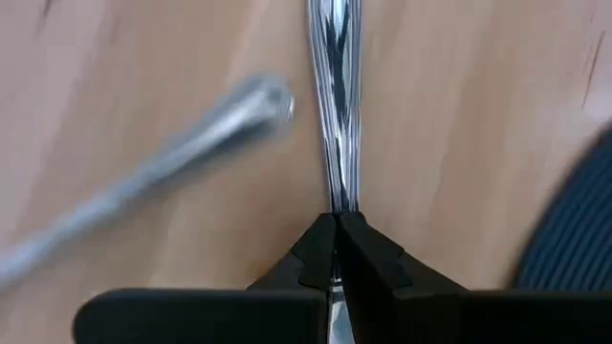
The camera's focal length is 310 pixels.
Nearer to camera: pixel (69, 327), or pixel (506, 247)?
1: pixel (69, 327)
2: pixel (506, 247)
1
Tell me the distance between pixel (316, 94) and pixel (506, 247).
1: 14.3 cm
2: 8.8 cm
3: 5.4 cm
2
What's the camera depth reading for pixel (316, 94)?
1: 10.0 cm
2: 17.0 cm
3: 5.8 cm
1
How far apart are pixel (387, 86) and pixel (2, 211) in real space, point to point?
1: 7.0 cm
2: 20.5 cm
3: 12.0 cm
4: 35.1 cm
3
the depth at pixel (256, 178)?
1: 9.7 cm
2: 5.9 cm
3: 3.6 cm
1
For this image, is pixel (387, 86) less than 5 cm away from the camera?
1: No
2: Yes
1
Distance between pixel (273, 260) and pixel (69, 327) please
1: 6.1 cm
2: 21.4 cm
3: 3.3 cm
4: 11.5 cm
1
